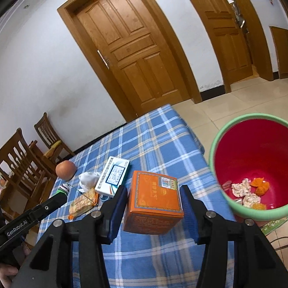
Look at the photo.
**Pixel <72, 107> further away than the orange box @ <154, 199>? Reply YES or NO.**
YES

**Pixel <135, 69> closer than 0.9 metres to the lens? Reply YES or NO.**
NO

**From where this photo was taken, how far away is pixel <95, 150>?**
Looks like 47.4 centimetres.

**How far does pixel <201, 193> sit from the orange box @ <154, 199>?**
Best guess: 11.8 centimetres.

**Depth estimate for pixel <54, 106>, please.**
The camera is 153.0 centimetres from pixel <54, 106>.

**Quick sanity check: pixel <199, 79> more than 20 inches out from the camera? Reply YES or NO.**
YES

